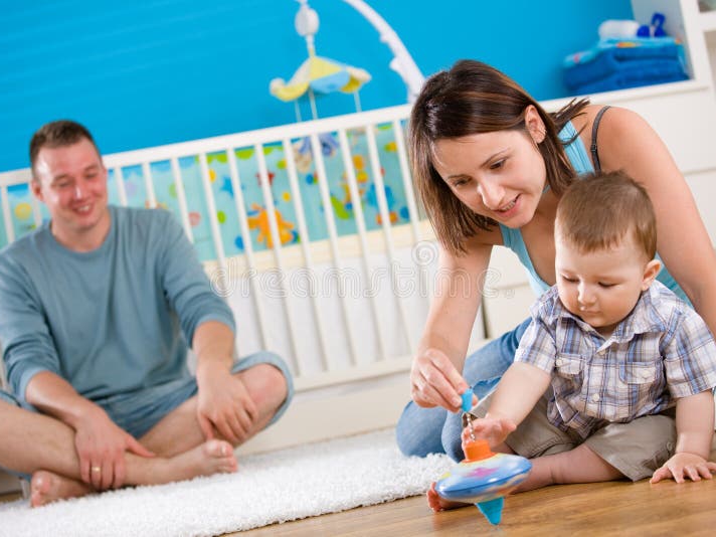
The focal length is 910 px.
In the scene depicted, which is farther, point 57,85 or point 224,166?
point 57,85

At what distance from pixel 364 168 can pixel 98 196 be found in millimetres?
668

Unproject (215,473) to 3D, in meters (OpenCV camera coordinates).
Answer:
(-0.27, 0.40, 1.76)

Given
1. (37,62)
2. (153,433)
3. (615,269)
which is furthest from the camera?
(37,62)

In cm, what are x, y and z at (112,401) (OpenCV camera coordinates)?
(-54, 29, 202)

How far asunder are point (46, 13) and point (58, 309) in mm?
1126

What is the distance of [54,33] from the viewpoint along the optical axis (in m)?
2.72

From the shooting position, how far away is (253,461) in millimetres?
1980

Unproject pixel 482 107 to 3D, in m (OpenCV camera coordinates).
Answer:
(0.15, -0.19, 1.08)

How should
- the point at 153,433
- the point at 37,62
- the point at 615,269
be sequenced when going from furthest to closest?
the point at 37,62 → the point at 153,433 → the point at 615,269

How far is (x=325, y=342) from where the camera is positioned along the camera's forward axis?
2.21 metres

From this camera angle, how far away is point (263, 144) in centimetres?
231

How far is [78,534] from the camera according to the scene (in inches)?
50.5

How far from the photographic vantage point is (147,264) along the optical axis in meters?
2.07

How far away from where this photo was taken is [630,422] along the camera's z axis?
1.11 meters

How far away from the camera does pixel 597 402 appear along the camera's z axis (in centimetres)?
111

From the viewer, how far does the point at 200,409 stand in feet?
6.12

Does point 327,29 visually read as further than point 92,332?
Yes

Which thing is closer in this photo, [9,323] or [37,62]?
[9,323]

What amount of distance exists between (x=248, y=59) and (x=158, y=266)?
3.03 feet

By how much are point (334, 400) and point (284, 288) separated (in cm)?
30

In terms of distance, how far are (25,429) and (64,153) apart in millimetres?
613

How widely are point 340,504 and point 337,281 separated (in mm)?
1014
